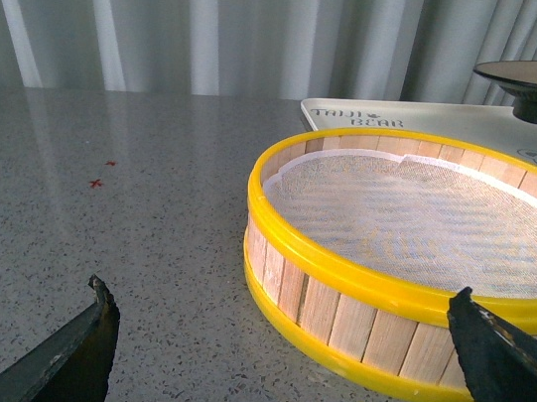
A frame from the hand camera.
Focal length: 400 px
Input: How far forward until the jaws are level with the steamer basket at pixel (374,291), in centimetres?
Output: 6 cm
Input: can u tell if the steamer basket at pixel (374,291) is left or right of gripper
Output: right
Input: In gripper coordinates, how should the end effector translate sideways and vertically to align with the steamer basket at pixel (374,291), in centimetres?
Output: right by 5 cm, down by 4 cm
